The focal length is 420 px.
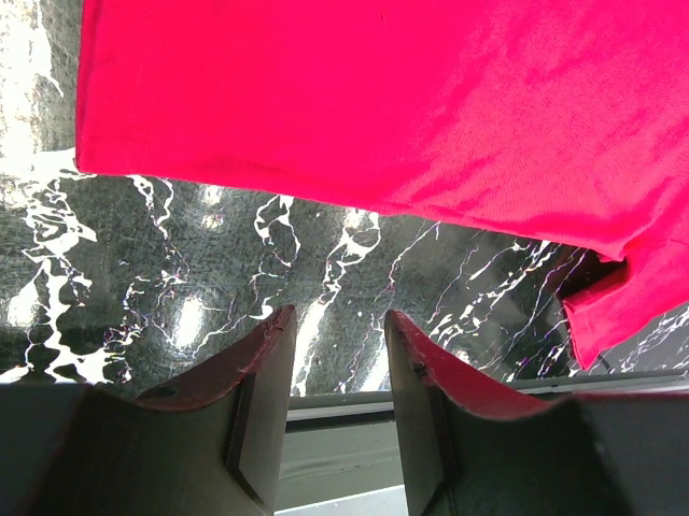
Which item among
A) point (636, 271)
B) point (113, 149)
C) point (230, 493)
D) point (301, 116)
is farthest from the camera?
point (636, 271)

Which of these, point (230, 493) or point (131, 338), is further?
point (131, 338)

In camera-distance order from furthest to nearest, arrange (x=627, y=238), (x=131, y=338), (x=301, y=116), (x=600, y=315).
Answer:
(x=600, y=315) → (x=627, y=238) → (x=131, y=338) → (x=301, y=116)

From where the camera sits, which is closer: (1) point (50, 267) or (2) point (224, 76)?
(2) point (224, 76)

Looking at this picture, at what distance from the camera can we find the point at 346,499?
43.5 centimetres

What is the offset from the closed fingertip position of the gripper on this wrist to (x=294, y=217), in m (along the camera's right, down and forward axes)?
(-0.024, -0.042, 0.064)

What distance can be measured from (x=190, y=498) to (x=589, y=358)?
49.0 cm

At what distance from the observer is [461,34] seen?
0.184m

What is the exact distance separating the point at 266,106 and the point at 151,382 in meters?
0.174

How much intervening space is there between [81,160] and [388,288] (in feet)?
0.592

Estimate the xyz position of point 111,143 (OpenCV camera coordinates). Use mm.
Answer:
(-89, -45, 158)

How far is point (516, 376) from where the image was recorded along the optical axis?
420mm

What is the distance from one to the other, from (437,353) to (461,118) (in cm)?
14.8

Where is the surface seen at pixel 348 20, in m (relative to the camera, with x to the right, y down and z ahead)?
(0.001, -0.095, 0.164)

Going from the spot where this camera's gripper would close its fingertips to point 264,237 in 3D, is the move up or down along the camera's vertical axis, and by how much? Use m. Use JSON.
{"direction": "up", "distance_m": 0.032}

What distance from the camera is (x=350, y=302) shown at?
26.7cm

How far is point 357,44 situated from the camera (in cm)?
17.0

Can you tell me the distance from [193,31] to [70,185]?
7.8 centimetres

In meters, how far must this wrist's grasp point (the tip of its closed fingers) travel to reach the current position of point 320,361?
0.151

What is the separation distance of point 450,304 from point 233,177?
0.189 meters

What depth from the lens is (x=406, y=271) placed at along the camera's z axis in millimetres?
268

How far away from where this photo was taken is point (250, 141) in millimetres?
178

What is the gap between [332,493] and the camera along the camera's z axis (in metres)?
0.415

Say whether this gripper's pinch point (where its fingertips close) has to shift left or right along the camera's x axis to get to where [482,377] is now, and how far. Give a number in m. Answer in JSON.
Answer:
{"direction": "right", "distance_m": 0.030}

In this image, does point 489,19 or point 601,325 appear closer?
point 489,19

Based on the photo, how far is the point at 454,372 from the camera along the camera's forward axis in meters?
0.088

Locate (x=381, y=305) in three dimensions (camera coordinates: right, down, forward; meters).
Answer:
(0.024, 0.029, 0.280)
